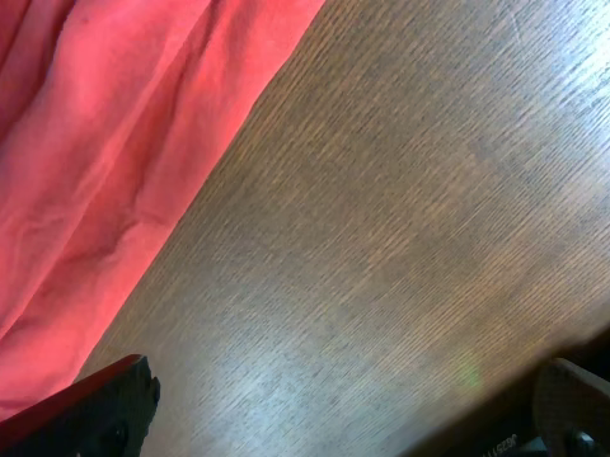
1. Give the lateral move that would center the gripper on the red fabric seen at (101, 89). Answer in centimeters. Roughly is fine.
9 to the left
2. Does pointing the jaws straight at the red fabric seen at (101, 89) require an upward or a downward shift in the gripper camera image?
up
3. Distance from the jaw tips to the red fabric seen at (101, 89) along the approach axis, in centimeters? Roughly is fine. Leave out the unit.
9
